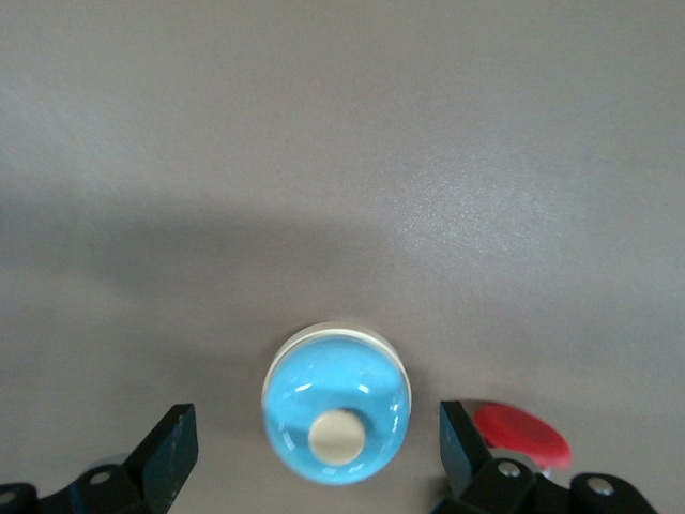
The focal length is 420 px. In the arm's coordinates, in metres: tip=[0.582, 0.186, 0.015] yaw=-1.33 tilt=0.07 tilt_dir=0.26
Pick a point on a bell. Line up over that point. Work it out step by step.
Bell: pixel (337, 402)
Going straight down, the gripper lands at: (317, 409)
Error right in the image ≈ 0.007 m
Error up in the image ≈ 0.009 m
Image right, in the arm's axes = (cos(yaw), sin(yaw)) = (cos(-1.33), sin(-1.33)) = (0.238, -0.971)
Image up, in the arm's axes = (-sin(yaw), cos(yaw)) = (0.971, 0.238)
Move = error right × image right + error up × image up = 0.007 × (0.238, -0.971) + 0.009 × (0.971, 0.238) = (0.010, -0.005) m
Goal = tip + move = (0.582, 0.186) + (0.010, -0.005) = (0.592, 0.181) m
Length of the move = √(0.010² + (-0.005)²) = 0.011 m
Lined up to begin with (within 0.02 m)? 0.011 < 0.02, so yes
